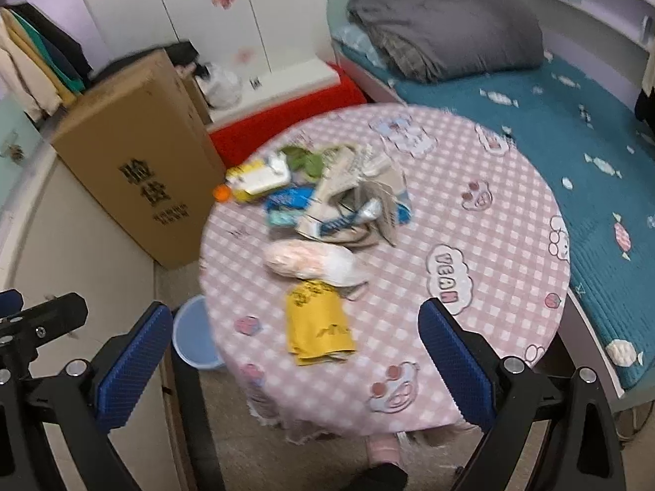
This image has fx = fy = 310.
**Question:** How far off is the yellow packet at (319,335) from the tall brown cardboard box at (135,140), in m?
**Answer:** 0.849

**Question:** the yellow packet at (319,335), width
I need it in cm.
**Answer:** 6.5

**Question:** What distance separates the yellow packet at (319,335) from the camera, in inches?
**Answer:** 11.6

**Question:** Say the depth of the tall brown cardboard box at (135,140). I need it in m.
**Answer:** 0.850

